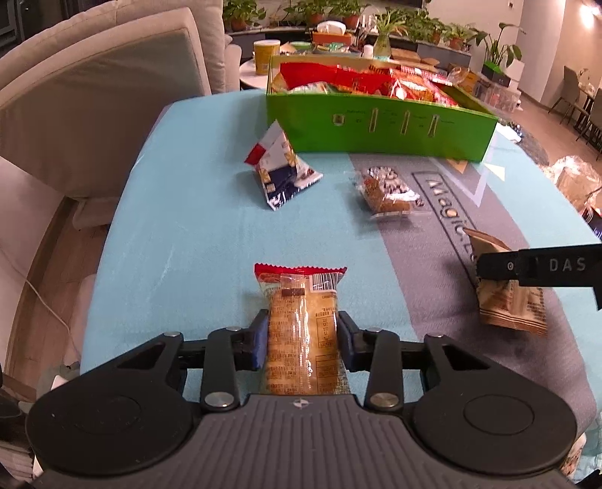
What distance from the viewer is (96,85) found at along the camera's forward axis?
1.030 feet

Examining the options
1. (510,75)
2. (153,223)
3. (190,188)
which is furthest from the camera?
(510,75)

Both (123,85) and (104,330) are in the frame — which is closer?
(104,330)

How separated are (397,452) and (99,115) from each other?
23.93 inches

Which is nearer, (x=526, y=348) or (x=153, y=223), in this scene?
(x=526, y=348)

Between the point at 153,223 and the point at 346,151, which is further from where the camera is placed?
the point at 346,151

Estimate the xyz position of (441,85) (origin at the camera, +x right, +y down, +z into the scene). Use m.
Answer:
(0.206, -0.246, 0.324)

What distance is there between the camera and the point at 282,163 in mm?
227

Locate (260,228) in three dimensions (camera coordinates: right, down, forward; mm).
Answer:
(-31, -18, 219)

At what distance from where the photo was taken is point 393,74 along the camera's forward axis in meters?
0.290

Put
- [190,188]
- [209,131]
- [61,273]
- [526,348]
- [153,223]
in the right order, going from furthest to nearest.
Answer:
1. [61,273]
2. [209,131]
3. [190,188]
4. [153,223]
5. [526,348]

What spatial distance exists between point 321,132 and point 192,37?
0.286m

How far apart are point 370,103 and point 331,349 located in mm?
233

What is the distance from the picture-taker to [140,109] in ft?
1.368

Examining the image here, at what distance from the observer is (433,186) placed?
262 millimetres

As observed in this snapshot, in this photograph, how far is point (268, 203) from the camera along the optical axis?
0.758 feet

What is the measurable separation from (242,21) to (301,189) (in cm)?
223.2

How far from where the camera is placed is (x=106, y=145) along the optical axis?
0.481 metres

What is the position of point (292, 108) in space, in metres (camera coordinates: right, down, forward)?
(-0.008, -0.138, 0.246)

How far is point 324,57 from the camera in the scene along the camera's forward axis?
14.43 inches

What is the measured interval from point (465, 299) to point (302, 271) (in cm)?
12.3

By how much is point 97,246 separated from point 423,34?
2848 millimetres

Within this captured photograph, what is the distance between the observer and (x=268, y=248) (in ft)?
0.679
